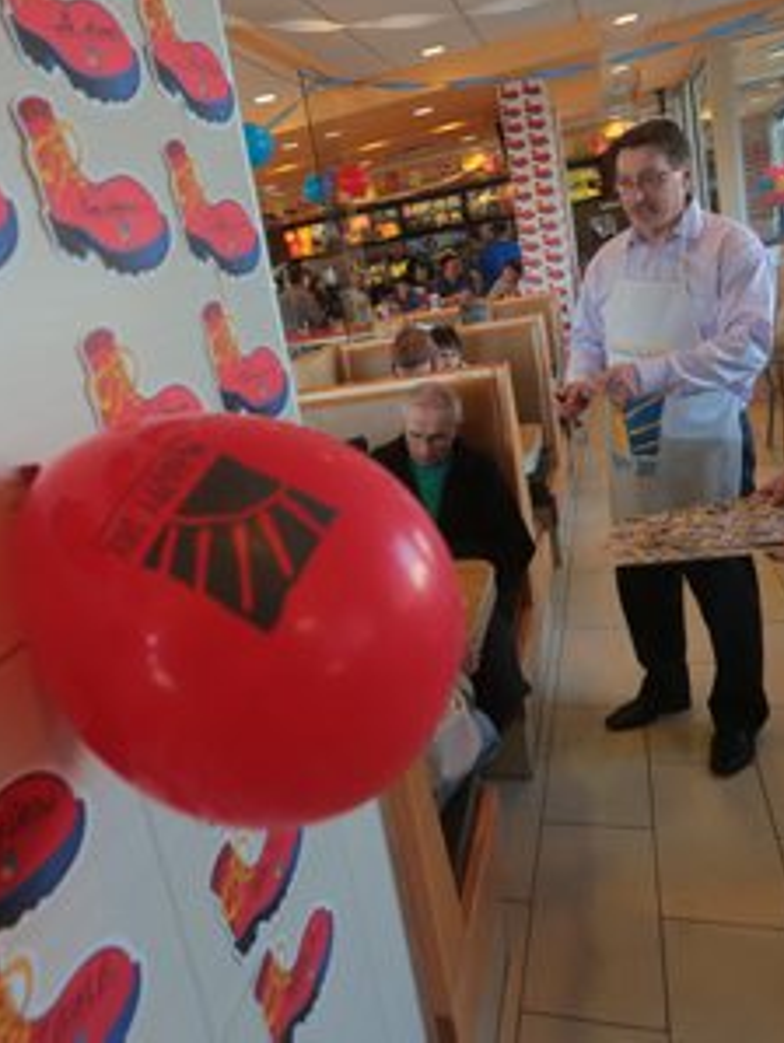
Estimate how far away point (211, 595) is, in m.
0.504
